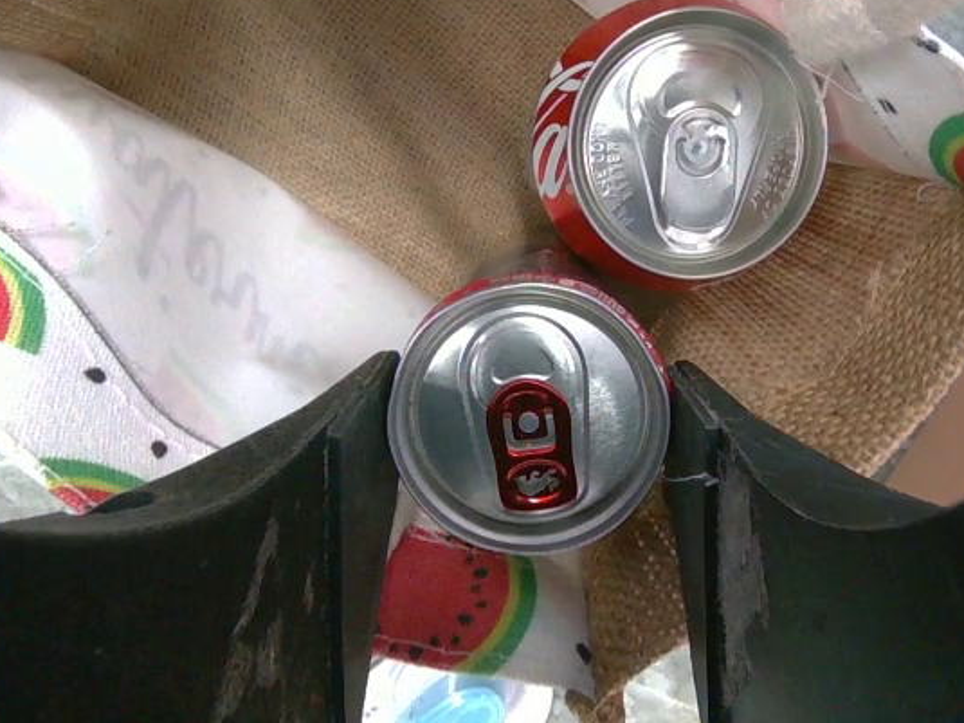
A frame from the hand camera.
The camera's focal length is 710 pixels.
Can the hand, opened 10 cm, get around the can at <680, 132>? yes
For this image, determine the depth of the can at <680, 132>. About 5.5 in.
